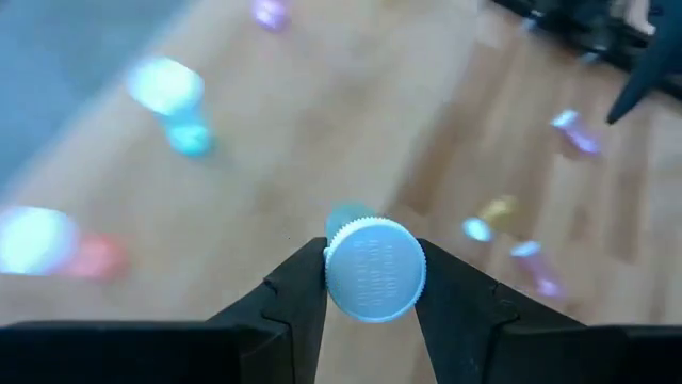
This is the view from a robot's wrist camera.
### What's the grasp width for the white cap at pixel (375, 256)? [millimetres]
My estimate is 25 millimetres.

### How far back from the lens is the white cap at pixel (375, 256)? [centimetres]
I'd estimate 8.8 centimetres.

